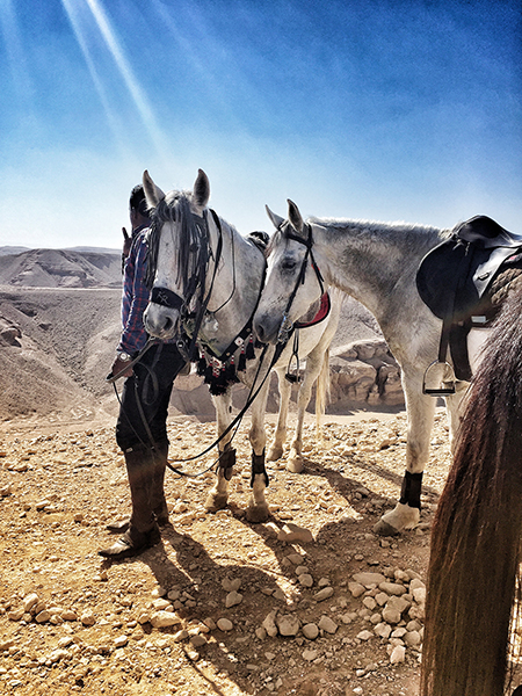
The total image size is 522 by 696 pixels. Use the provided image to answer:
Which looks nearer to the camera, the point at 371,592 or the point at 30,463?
the point at 371,592

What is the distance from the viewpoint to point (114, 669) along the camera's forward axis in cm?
171

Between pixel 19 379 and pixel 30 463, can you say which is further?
pixel 19 379

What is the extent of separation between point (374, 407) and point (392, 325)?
8.64 meters

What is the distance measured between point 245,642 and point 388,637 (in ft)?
2.16

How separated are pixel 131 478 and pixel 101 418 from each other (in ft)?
23.1

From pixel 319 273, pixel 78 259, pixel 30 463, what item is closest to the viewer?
pixel 319 273

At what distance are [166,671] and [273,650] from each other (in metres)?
0.48

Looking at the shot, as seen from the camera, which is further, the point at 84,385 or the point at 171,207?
the point at 84,385

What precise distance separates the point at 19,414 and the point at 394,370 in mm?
9235

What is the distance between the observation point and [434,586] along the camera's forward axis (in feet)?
3.27

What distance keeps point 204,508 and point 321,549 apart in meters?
1.03

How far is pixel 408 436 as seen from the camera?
269cm

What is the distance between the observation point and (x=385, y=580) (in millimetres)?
2205

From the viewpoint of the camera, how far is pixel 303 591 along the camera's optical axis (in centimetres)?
223

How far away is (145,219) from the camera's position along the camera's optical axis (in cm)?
281

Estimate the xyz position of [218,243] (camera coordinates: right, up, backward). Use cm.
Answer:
(-28, 68, -259)

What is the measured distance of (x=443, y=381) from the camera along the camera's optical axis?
2473mm

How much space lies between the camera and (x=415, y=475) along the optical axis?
2.71 m

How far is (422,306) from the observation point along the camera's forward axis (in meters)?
2.40

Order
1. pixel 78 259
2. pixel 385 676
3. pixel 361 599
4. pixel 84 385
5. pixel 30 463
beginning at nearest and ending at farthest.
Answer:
pixel 385 676 → pixel 361 599 → pixel 30 463 → pixel 84 385 → pixel 78 259

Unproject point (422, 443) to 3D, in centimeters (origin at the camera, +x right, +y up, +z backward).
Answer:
(107, -63, -263)

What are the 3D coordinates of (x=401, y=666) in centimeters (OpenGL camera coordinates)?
(59, -134, -167)
